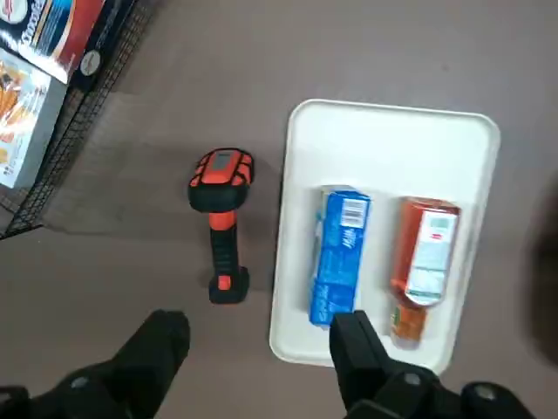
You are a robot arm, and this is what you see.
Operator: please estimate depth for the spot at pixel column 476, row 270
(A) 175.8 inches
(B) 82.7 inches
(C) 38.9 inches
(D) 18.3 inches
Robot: D
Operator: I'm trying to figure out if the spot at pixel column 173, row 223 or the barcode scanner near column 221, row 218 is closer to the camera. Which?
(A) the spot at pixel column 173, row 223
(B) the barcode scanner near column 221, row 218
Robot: B
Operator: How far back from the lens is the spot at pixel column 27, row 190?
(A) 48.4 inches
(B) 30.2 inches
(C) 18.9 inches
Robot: C
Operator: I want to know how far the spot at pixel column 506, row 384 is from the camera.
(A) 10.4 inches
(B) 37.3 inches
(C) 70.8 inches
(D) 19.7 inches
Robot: D
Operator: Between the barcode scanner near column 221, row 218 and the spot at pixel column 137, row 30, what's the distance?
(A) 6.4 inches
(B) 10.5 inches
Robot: B
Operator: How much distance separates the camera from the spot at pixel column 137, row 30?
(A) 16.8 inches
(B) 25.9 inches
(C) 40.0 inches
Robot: A
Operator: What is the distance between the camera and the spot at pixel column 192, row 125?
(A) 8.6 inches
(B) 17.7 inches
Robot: B
